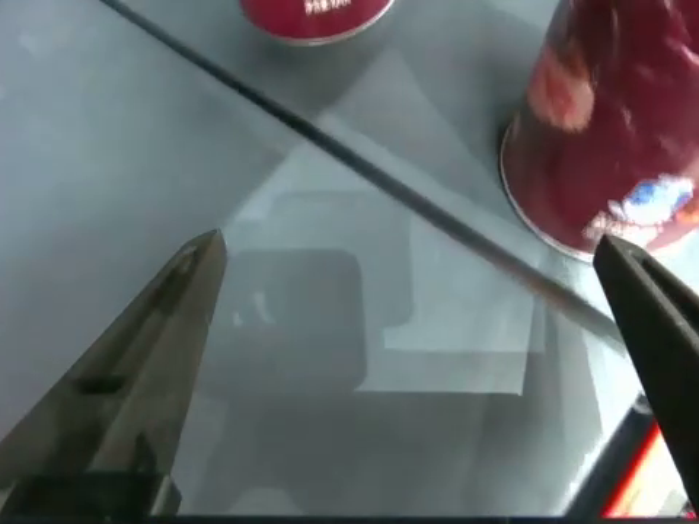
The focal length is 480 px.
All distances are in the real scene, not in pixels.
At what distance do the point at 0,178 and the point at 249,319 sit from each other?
4.67 inches

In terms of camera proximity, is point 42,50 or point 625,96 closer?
point 625,96

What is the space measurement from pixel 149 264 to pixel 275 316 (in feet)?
0.17

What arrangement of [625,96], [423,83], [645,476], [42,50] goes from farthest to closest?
[42,50] → [423,83] → [645,476] → [625,96]

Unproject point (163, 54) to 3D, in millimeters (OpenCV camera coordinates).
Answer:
(-77, -86, 208)

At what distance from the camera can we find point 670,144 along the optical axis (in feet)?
0.32

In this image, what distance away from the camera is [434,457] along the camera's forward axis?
13.9 cm

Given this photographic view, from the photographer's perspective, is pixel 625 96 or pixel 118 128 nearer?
pixel 625 96

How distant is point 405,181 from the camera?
6.78 inches

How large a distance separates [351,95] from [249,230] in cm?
6.5

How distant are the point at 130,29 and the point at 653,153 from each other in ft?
0.69

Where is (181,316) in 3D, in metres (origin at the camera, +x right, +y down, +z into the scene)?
(-0.035, 0.012, 0.104)

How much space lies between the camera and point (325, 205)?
0.569 ft

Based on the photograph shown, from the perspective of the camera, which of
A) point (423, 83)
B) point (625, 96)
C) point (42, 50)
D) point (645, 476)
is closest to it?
point (625, 96)

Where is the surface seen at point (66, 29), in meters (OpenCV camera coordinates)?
(-0.122, -0.100, 0.219)

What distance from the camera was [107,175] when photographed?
0.19m

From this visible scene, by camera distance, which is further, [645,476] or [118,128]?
[118,128]

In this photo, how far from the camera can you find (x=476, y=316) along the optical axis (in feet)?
0.50

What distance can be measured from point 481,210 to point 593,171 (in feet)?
0.16

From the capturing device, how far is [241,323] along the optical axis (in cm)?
16.2

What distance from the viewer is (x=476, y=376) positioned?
145 millimetres

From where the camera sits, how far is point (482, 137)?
0.568 feet

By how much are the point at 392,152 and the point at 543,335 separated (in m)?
0.08
